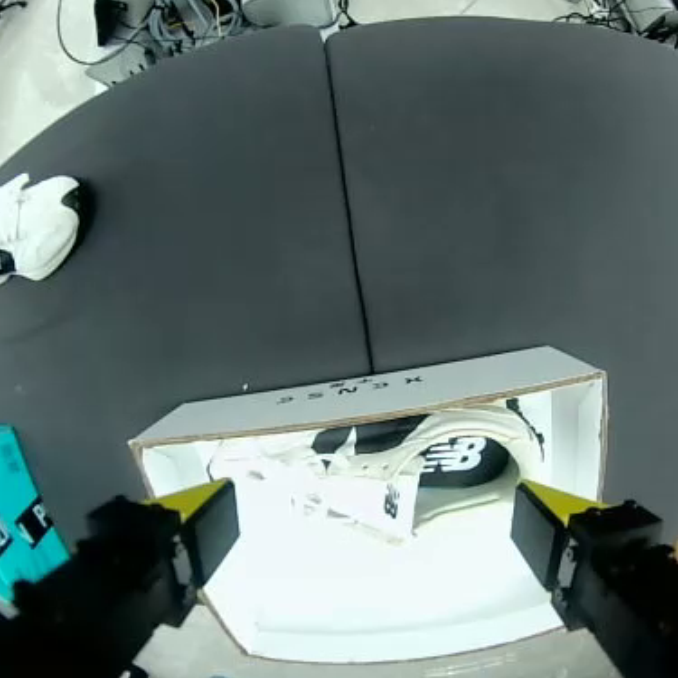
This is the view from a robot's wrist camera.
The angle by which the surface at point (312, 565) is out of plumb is 85°.
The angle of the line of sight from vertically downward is 11°.
